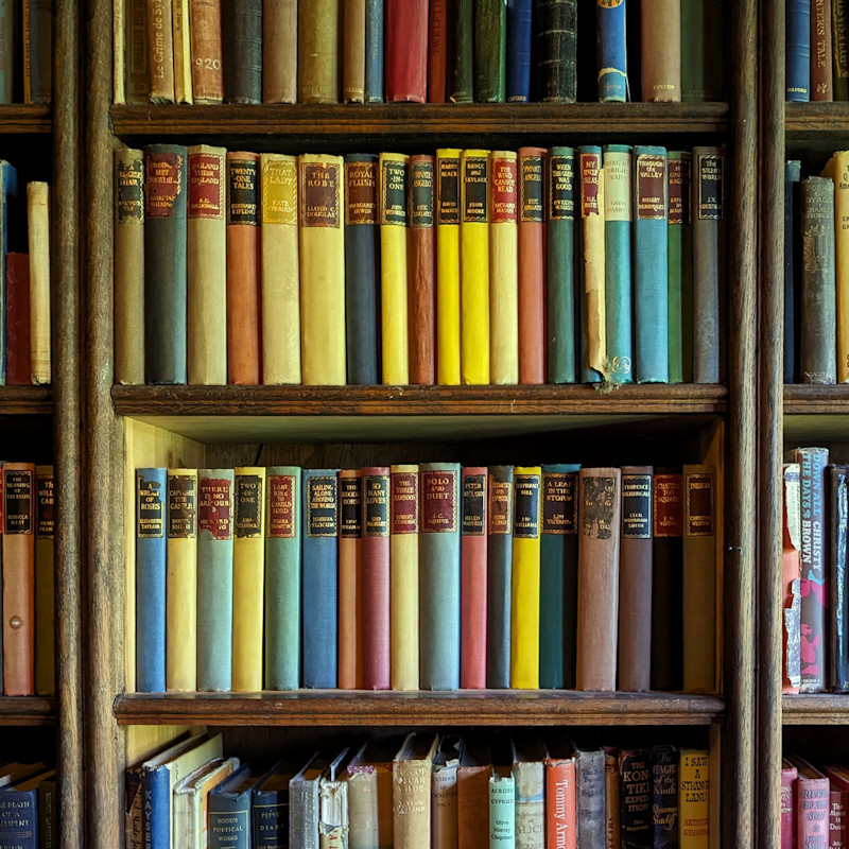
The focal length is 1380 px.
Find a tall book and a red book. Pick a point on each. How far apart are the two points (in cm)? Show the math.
Tall book: pixel (207, 265), depth ≈ 112.6 cm
Red book: pixel (531, 264), depth ≈ 112.8 cm
Gap across the image ≈ 26.5 cm
Depth gap = 112.8 - 112.6 = 0.2 cm
Straight-line distance = √(gap across the image² + depth gap²) = √(26.5² + 0.2²) = 26.5 cm
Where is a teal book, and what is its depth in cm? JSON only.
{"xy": [618, 261], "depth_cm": 112.4}
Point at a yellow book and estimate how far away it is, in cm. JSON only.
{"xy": [474, 266], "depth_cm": 112.9}
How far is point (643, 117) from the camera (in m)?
1.12
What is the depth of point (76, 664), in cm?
110.8
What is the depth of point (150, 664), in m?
1.14
